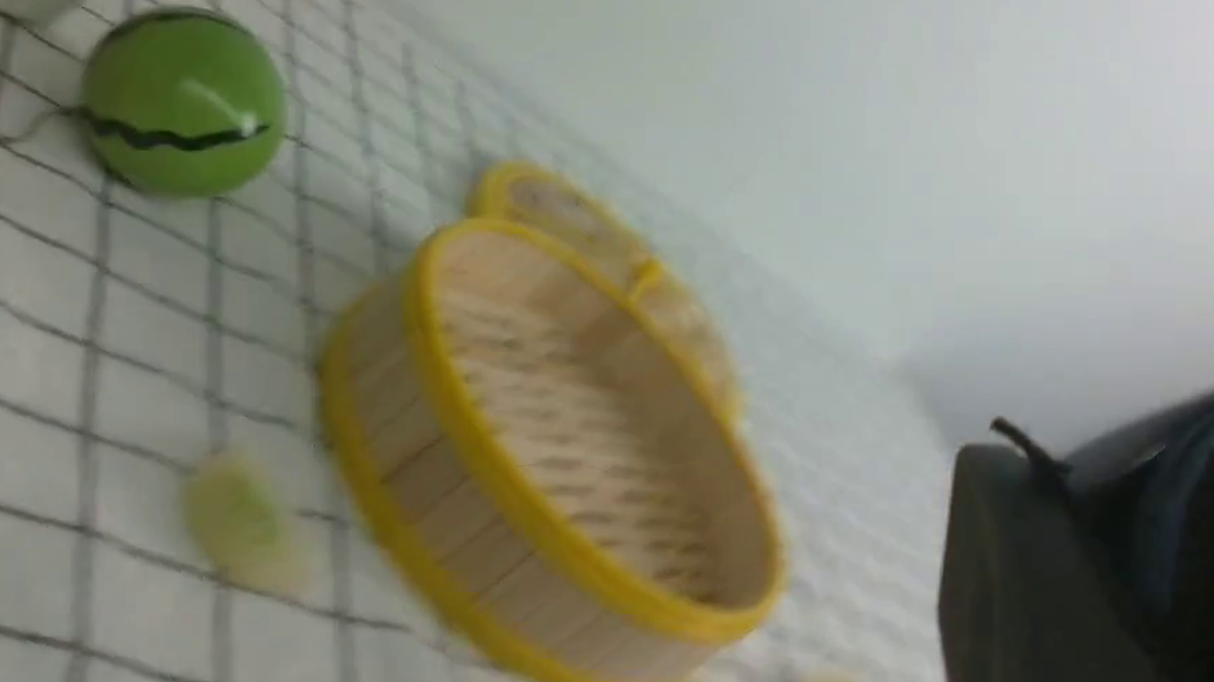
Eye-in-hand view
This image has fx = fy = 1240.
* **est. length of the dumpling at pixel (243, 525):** 0.052 m
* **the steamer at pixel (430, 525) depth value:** 0.469 m
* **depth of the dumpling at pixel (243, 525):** 0.425 m
